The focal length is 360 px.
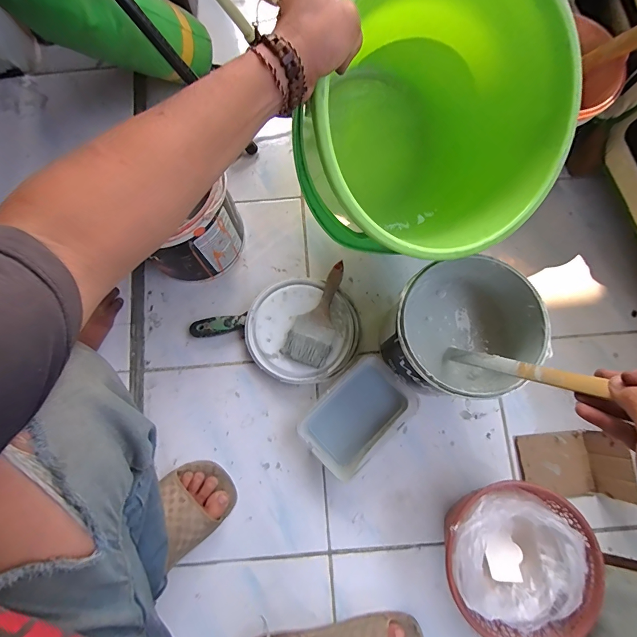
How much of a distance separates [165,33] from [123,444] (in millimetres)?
686

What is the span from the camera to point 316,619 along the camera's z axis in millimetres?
526

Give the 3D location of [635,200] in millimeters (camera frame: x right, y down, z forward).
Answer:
(504, -187, 567)

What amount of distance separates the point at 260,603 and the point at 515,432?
1.565 feet

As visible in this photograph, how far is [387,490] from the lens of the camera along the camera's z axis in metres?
0.567

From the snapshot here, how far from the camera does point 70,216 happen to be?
220 mm

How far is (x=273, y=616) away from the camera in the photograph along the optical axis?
532 mm

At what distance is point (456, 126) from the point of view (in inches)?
20.22

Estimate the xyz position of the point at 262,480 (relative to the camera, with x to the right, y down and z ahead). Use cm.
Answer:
(-8.8, 25.8, 56.8)

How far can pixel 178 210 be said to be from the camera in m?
0.267

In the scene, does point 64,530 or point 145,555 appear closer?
point 64,530

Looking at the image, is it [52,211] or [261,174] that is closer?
[52,211]

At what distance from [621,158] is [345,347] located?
0.543m

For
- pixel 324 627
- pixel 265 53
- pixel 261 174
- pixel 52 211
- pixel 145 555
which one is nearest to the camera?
pixel 52 211

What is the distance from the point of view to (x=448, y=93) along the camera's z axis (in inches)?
19.90

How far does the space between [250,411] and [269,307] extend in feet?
0.574

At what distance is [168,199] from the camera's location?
255mm

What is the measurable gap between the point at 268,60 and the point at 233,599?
67.9cm

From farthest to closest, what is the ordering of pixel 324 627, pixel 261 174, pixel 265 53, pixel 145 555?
pixel 261 174
pixel 324 627
pixel 145 555
pixel 265 53

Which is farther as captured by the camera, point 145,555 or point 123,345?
point 123,345

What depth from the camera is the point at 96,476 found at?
0.241 metres

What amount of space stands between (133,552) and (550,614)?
49.3cm

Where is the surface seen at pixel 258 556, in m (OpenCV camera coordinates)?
(-0.093, 0.367, 0.550)
